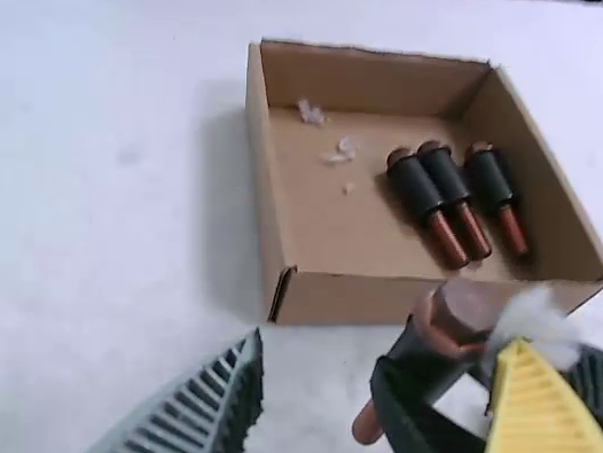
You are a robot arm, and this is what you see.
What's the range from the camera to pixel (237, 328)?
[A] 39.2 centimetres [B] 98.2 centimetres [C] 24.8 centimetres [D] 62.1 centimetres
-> C
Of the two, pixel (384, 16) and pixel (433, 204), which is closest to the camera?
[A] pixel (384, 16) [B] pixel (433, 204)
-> B
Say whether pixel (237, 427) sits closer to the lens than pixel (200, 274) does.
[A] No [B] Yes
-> B
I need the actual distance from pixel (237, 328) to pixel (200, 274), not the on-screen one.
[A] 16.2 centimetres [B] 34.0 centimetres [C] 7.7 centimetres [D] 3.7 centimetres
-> D
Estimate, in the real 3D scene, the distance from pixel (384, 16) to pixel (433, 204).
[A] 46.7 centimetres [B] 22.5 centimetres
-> B
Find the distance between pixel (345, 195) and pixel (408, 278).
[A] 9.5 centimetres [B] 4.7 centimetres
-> A
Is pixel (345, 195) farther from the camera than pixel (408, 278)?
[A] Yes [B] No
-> A
